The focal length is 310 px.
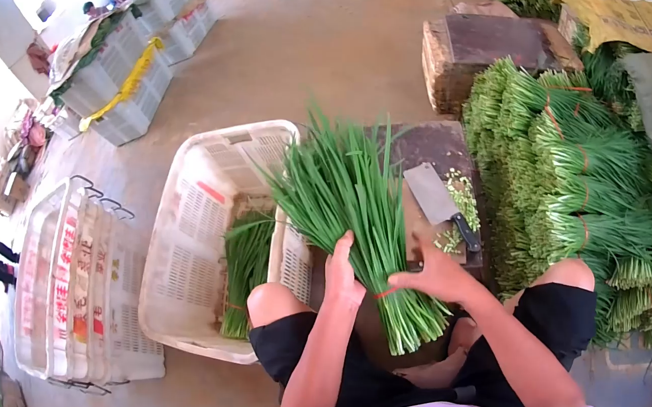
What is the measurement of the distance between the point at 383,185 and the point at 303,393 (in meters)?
0.37

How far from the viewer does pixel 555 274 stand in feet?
1.41

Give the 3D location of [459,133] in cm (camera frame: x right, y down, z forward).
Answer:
(38.4, -20.9, 82.5)

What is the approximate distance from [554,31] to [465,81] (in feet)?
1.84

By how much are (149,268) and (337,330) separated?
653 millimetres

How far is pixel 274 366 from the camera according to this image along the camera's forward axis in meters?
0.50

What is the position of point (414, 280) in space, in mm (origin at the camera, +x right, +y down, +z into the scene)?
(137, 122, 462)

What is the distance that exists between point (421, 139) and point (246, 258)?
2.246 feet

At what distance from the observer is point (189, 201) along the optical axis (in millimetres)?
1028

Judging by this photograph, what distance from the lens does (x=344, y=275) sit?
1.663 feet

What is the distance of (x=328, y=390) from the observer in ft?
1.42

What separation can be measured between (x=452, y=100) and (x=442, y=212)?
62.5cm

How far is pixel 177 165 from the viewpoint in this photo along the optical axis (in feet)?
3.21

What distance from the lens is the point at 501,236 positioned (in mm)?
815

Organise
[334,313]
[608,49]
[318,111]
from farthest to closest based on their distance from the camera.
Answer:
1. [608,49]
2. [318,111]
3. [334,313]

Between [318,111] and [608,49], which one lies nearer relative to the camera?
[318,111]

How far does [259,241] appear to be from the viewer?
3.429 ft

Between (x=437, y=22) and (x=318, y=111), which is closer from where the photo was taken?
(x=318, y=111)

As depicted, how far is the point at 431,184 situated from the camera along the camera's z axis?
2.483 ft

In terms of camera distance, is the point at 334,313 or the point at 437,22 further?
the point at 437,22

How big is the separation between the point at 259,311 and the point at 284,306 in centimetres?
5.2

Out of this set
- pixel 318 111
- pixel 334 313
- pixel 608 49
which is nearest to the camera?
pixel 334 313

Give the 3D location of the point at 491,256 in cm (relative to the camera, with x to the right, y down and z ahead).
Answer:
(52.6, 17.2, 88.1)
